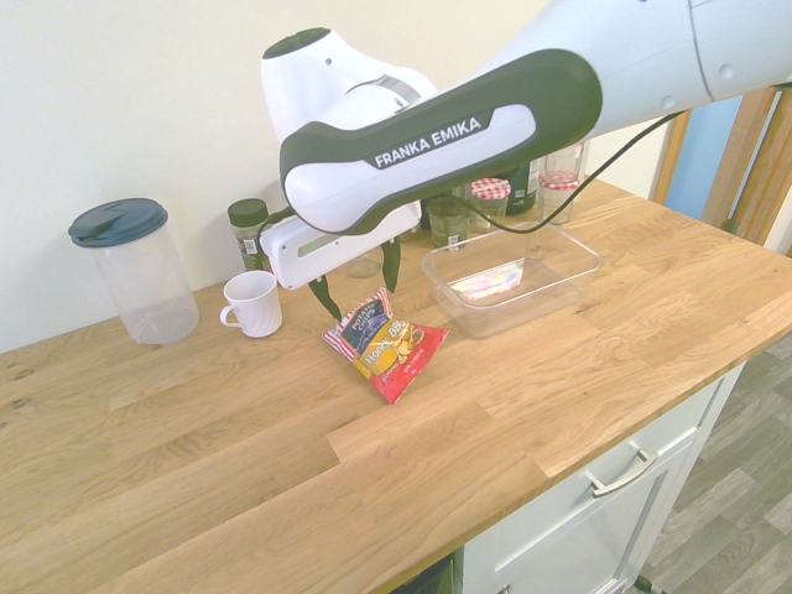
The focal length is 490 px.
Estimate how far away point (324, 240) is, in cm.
57.1
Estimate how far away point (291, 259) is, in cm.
55.7
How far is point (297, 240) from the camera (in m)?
0.547
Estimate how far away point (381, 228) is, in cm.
60.5
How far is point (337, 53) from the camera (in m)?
0.427
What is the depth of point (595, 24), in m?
0.269
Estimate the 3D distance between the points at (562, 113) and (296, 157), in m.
0.195
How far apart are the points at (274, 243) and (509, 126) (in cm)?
31.8
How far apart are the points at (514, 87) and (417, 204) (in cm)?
33.1
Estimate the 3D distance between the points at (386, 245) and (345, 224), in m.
0.245
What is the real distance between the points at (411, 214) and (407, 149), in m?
0.289
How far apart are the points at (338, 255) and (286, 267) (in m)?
0.067
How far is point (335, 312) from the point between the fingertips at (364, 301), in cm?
5.2
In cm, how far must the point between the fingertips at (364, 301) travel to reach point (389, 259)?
7.6
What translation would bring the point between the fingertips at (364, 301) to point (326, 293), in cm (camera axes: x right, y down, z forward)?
-4.5, -1.0, -6.4
